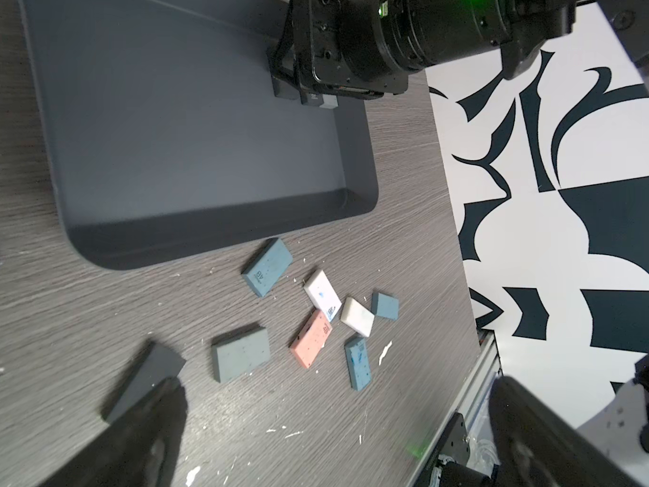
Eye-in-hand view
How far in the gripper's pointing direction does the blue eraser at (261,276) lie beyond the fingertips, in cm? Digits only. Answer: 16
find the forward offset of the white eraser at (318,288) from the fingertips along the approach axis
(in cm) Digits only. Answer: 19
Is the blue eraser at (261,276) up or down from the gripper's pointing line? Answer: down
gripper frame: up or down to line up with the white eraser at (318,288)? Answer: down
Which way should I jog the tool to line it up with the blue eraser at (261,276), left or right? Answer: left
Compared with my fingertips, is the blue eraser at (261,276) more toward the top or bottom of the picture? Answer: Top
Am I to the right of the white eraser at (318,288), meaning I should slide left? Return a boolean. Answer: True
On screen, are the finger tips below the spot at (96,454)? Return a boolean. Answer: False
